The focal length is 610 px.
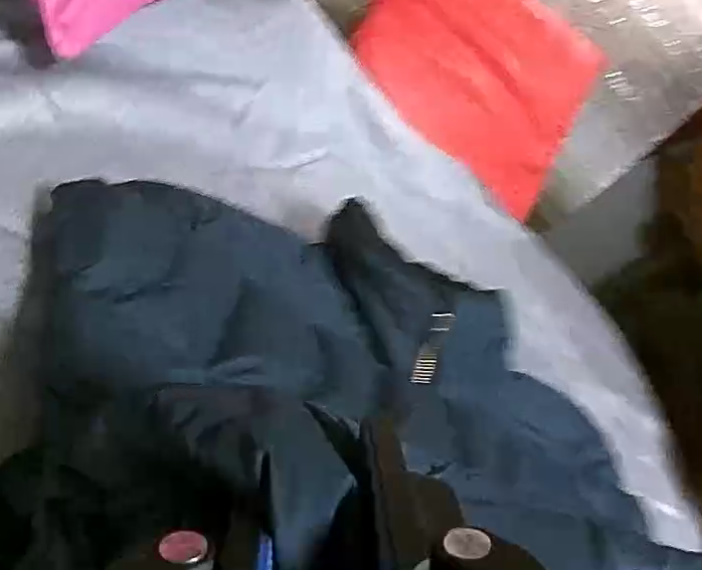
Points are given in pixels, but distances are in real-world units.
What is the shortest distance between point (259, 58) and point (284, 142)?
95 millimetres

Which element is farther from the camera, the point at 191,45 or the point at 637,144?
the point at 637,144

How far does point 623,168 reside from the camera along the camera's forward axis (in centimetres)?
113.3

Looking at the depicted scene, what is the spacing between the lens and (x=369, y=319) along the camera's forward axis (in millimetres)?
358

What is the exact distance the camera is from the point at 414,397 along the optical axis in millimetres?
346

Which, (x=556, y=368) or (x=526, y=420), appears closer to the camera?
(x=526, y=420)

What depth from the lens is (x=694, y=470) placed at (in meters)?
0.956

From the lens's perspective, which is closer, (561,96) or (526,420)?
(526,420)

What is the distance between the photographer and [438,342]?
0.376 metres

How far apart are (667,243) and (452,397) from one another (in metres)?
1.084

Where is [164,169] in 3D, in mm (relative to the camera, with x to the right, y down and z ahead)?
(-121, -75, 381)

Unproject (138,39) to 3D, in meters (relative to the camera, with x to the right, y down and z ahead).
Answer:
(-0.173, -0.202, 0.451)

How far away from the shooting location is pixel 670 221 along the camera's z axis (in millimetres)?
1196

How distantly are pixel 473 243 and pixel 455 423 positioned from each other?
1.118 feet

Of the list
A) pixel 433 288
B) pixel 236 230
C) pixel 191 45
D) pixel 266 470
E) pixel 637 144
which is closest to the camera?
pixel 266 470

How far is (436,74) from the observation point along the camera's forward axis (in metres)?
0.866

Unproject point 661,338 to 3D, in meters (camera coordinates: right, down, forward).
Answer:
(0.693, 0.121, 1.229)

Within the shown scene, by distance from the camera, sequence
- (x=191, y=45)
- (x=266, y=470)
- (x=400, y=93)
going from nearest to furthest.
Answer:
(x=266, y=470)
(x=191, y=45)
(x=400, y=93)

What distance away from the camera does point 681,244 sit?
120.7 cm

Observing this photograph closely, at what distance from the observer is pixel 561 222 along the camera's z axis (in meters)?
1.235

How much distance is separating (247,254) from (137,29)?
26.4 cm

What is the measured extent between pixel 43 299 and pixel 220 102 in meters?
0.285

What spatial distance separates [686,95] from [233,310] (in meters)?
1.089
